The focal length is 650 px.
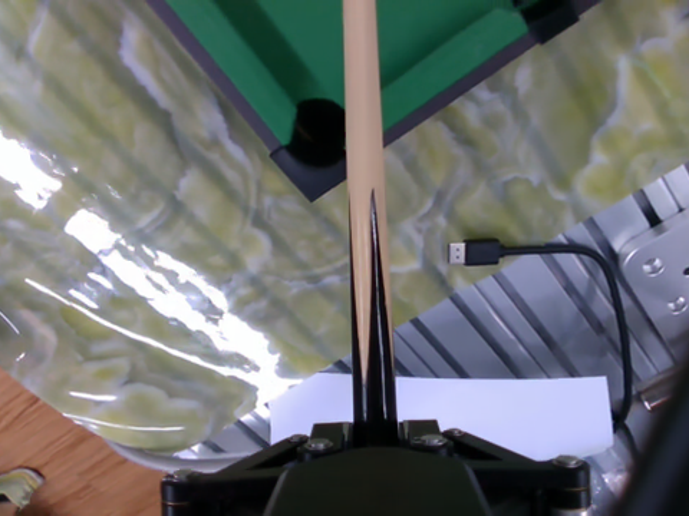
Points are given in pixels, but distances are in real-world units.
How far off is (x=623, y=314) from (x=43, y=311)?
1.529 ft

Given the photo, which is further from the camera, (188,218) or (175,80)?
(188,218)

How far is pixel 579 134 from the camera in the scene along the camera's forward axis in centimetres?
44.3

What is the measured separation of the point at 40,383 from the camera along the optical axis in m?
0.565

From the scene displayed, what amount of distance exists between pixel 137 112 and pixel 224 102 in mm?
61

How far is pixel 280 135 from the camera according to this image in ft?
1.238

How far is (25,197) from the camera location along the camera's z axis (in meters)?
0.489

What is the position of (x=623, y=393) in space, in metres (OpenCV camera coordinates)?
(0.224, 0.109, 0.510)

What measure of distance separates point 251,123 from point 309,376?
0.269m

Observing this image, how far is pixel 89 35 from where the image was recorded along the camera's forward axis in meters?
0.426

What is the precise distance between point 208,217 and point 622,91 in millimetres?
305

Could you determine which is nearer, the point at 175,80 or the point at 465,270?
the point at 175,80

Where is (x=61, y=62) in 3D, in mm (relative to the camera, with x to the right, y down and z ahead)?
(-184, -127, 436)

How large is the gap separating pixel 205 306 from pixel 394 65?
26.5 centimetres

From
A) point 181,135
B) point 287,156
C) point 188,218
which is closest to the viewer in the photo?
point 287,156

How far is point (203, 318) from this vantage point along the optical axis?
54.4 centimetres

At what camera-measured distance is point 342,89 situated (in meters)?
0.380

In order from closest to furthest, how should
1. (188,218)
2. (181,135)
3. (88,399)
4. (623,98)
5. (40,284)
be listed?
(623,98) → (181,135) → (188,218) → (40,284) → (88,399)

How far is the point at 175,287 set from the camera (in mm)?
528

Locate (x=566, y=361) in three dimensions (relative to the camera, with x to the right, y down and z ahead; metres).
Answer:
(0.193, 0.091, 0.556)

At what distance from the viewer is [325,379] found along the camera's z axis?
1.882 feet

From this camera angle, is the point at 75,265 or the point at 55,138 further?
the point at 75,265

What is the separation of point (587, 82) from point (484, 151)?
0.263 feet
